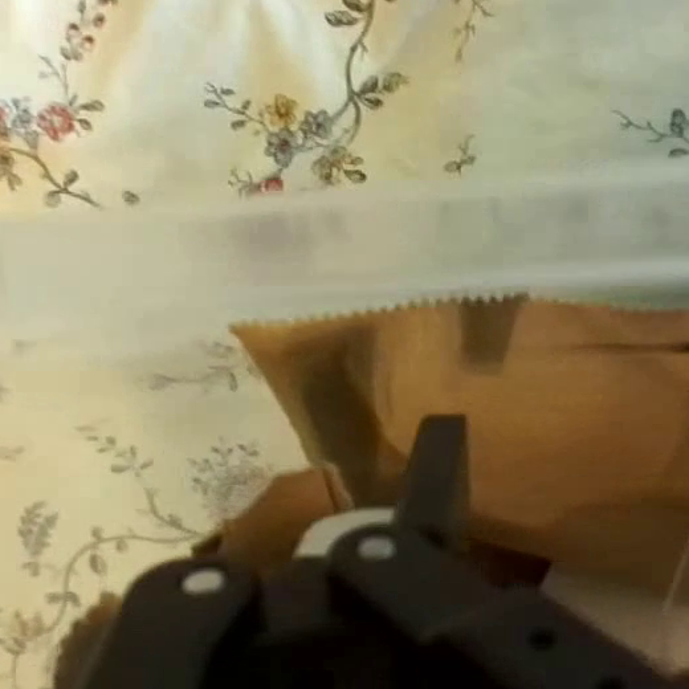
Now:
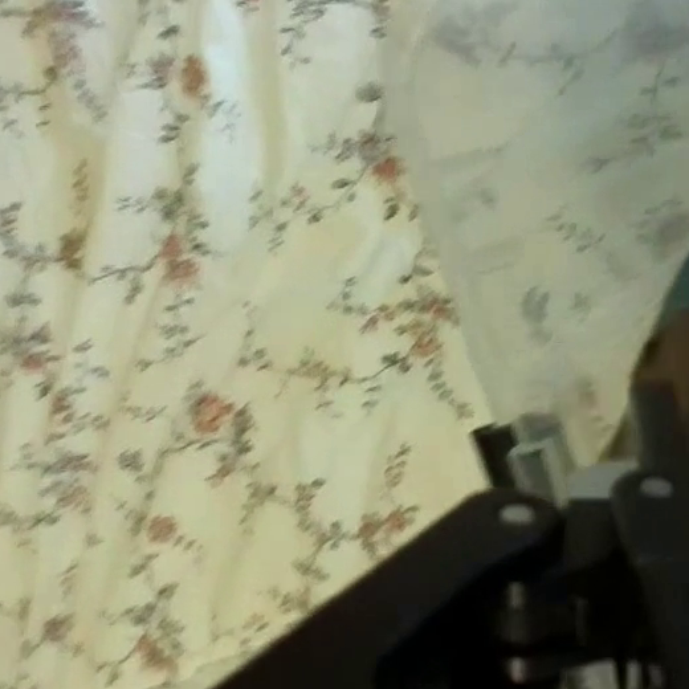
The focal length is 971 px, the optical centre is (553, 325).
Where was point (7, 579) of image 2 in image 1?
out of view
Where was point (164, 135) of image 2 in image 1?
out of view
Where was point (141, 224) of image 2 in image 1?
out of view
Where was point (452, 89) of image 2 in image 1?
out of view
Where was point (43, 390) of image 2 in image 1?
out of view
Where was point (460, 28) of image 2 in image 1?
[14, 136]
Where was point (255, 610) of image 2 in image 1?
out of view
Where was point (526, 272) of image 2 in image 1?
[33, 479]
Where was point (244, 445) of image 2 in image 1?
out of view
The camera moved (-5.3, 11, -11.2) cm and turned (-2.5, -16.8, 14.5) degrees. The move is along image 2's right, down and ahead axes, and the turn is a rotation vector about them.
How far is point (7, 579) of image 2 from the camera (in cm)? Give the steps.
Match in image 1: out of view, so can't triangulate
Depth: about 79.4 cm
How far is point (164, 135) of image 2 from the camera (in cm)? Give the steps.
Match in image 1: out of view, so can't triangulate
Depth: about 60.7 cm
